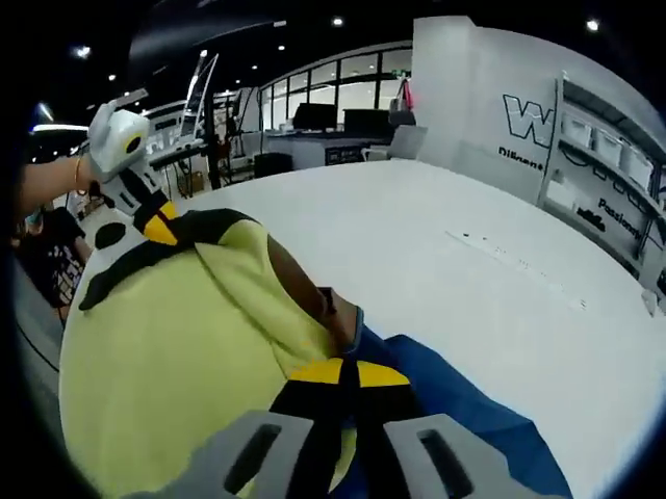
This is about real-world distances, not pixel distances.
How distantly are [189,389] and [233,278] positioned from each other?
0.334 feet

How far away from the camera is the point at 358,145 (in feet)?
6.640

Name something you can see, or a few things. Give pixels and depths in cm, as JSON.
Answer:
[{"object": "blue cloth", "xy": [468, 416], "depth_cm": 8.8}]

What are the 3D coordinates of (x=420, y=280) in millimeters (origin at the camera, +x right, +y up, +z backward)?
(77, -21, -206)

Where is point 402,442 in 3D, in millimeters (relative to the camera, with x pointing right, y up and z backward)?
(17, -52, -44)

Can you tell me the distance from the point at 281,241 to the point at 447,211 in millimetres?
302

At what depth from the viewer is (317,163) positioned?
6.414 ft

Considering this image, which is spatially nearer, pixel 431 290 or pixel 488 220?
pixel 431 290

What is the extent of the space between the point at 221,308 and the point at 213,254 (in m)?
0.067

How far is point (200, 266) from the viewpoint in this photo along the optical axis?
20.4 cm

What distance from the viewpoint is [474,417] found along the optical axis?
0.087 meters

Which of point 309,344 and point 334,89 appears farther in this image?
point 334,89

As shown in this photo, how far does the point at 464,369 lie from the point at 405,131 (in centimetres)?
224.3

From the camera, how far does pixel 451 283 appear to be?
20.2cm

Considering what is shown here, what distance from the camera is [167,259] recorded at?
21.2 centimetres

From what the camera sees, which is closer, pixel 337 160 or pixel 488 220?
pixel 488 220

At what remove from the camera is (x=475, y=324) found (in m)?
0.155

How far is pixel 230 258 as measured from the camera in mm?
189
